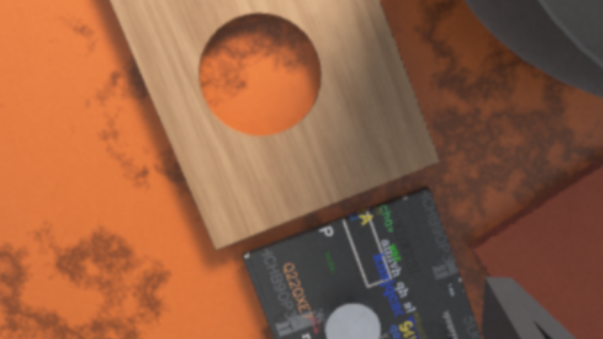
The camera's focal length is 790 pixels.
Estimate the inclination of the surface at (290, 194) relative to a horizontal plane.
0°.
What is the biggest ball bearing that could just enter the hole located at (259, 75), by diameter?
5 cm.
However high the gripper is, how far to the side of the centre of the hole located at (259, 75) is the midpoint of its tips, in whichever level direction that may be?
3 cm.
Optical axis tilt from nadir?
7°.
